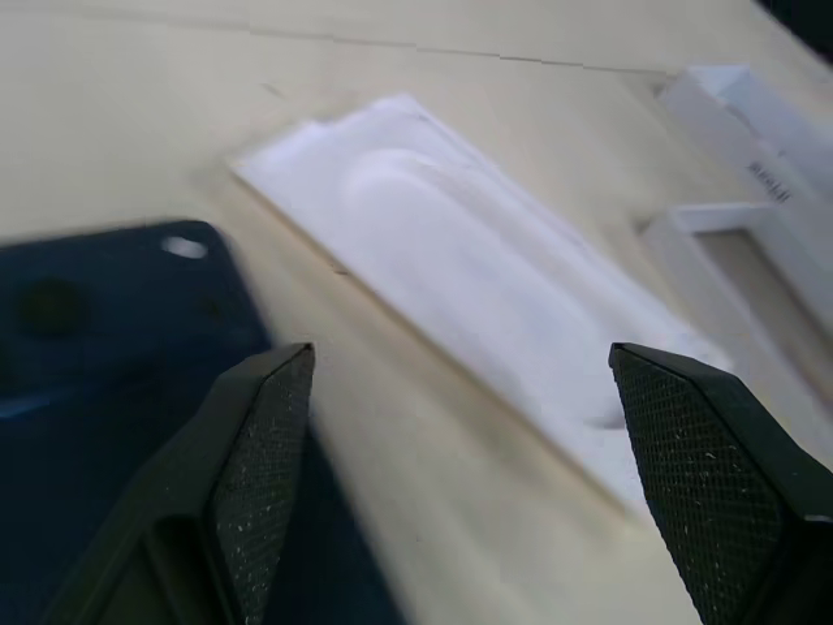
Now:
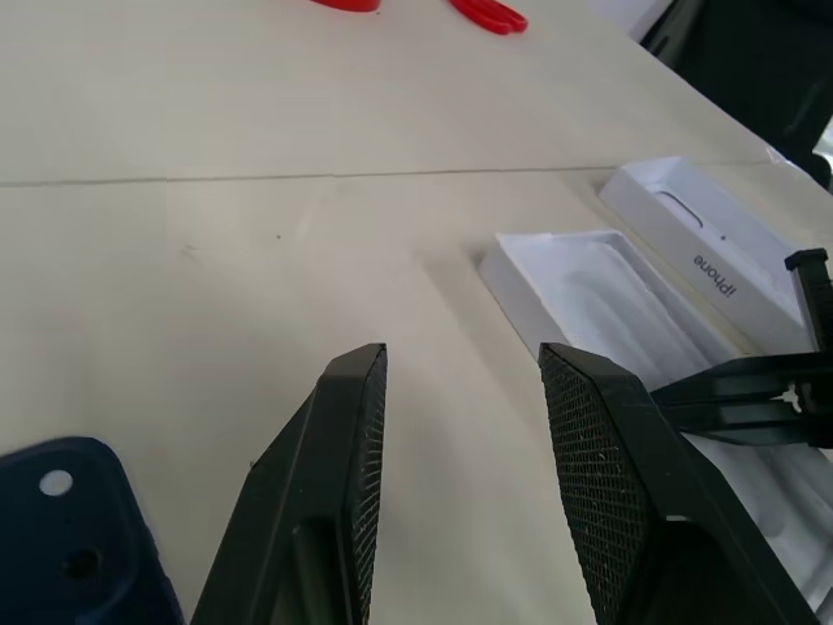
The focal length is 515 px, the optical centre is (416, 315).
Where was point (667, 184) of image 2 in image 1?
[729, 93]
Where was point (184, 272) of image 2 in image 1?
[272, 116]
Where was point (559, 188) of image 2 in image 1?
[619, 87]
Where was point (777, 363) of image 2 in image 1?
moved
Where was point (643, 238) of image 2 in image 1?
[700, 144]
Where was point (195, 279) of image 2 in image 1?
[282, 123]
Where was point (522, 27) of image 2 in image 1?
out of view
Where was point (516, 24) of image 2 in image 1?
out of view
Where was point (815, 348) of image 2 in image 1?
out of view
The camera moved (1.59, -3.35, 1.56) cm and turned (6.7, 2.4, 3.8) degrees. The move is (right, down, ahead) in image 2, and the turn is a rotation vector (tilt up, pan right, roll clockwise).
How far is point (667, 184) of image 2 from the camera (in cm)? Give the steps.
Match in image 1: (729, 93)
Lens distortion: small
Without the rotation = (729, 93) rotated by (-6.7, -2.4, -3.8) degrees = (675, 147)
Shift in y = 147 - 184 = -37 px
Pixels from centre = 147 - 315 = -168 px
Depth = (focal length * move down - pixels from centre * move ahead) / shift = (515 * (-3.35) - (-168) * 1.56) / (-37) = (-1725.25 - (-262.08)) / (-37) = -1463.17 / (-37) = 39.5 cm
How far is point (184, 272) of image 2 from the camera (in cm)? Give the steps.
Match in image 1: (272, 116)
Lens distortion: small
Without the rotation = (272, 116) rotated by (-6.7, -2.4, -3.8) degrees = (243, 191)
Shift in y = 191 - 272 = -81 px
Pixels from centre = 191 - 315 = -124 px
Depth = (focal length * move down - pixels from centre * move ahead) / shift = (515 * (-3.35) - (-124) * 1.56) / (-81) = (-1725.25 - (-193.44)) / (-81) = -1531.81 / (-81) = 18.9 cm
